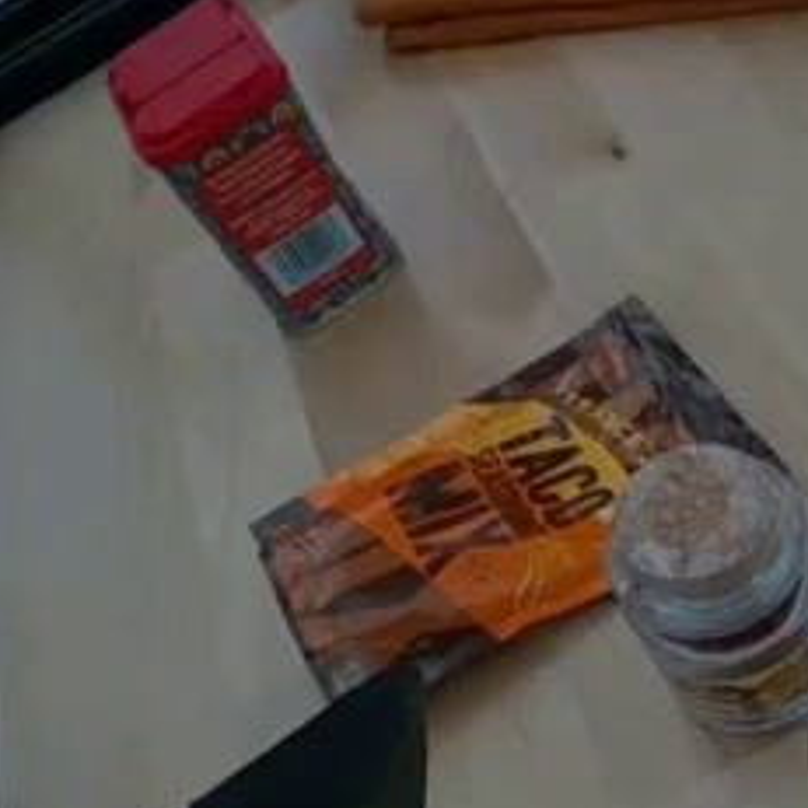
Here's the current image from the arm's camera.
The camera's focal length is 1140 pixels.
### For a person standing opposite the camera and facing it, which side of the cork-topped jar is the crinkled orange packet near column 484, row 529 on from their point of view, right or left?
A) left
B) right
B

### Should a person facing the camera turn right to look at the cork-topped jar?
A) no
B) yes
A

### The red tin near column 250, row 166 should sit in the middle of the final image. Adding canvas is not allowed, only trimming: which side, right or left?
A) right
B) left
A

